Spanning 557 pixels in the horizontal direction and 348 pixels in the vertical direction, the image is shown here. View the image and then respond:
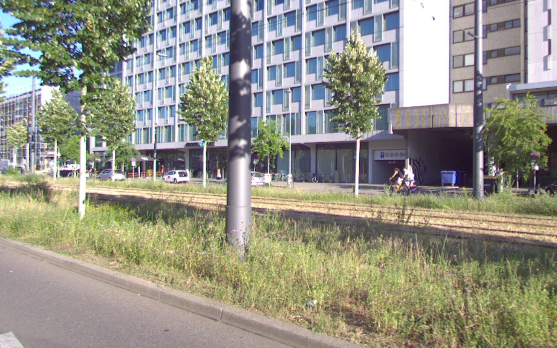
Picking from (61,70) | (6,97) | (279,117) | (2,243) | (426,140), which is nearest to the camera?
(2,243)

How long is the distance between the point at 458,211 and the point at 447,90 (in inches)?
1483

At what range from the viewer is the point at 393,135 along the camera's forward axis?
35876 mm

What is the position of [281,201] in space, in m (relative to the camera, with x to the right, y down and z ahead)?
(0.16, 1.03, 16.82)

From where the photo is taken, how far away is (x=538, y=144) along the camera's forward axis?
80.8 feet

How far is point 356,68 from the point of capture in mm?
16850

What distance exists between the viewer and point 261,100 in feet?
162

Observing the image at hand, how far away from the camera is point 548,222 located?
10.4 m

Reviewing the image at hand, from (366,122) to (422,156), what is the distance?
2496 centimetres

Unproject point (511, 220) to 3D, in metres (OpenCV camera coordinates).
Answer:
(6.11, 1.17, 10.89)

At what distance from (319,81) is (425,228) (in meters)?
10.6

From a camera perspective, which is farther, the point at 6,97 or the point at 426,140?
the point at 426,140

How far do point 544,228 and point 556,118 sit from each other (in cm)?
2432

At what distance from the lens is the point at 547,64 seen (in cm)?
3801

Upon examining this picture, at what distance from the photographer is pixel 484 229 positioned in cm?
904

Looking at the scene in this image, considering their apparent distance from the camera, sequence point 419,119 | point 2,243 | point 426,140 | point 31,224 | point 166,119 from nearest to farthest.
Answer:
1. point 2,243
2. point 31,224
3. point 419,119
4. point 426,140
5. point 166,119

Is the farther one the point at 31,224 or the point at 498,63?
the point at 498,63

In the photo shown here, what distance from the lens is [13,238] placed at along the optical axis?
8084 mm

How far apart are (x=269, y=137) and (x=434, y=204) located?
26424 mm

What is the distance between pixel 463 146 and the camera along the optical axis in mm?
49623

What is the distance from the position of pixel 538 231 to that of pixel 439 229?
2.05 m

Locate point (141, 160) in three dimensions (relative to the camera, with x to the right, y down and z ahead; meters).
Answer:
(-20.19, -1.99, 64.33)
